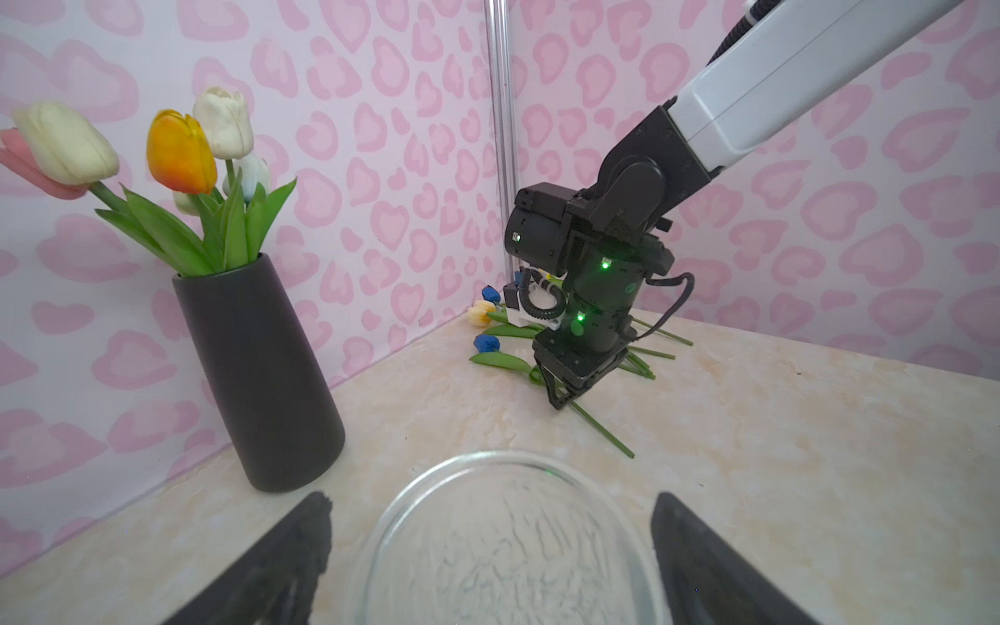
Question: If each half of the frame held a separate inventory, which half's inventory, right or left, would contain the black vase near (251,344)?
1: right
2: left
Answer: 2

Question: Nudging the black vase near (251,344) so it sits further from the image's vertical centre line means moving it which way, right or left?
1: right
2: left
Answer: 2

